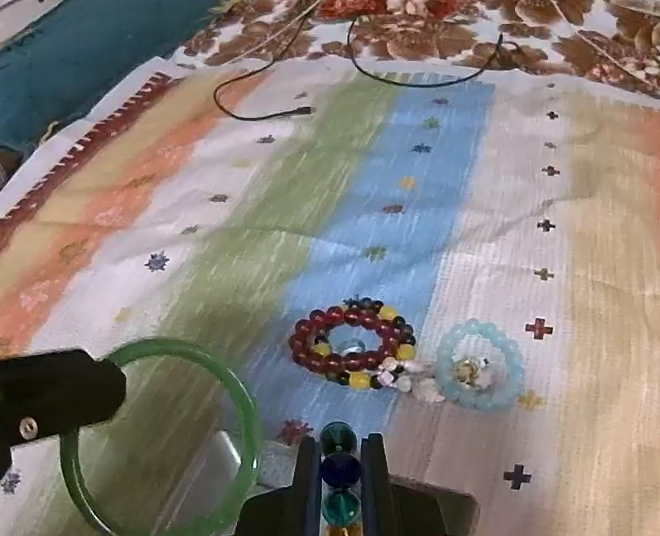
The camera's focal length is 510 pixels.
Depth of the surface at (568, 182) minus depth of the surface at (609, 253)? No need to be exact.
Answer:
Estimated 86 mm.
How far off is the surface at (158, 18) from whoever took this picture? No need to be exact.
Answer:
The surface at (158, 18) sits about 880 mm away.
From the camera's point of view, is the surface at (193, 16) or the surface at (37, 156) farther away?
Answer:
That's the surface at (193, 16).
